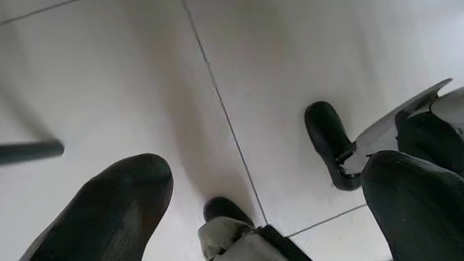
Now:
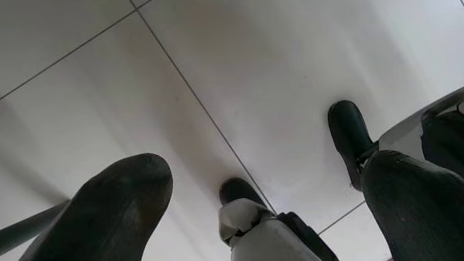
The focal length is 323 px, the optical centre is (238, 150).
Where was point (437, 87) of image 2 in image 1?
hidden
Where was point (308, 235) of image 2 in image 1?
moved
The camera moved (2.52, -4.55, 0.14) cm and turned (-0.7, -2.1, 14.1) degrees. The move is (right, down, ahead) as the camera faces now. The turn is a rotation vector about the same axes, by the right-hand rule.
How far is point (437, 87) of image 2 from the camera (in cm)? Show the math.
Match in image 1: hidden, so can't triangulate
Depth ≈ 66.7 cm
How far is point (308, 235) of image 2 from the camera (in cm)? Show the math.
Match in image 1: it moved, so can't triangulate
Depth ≈ 30.1 cm
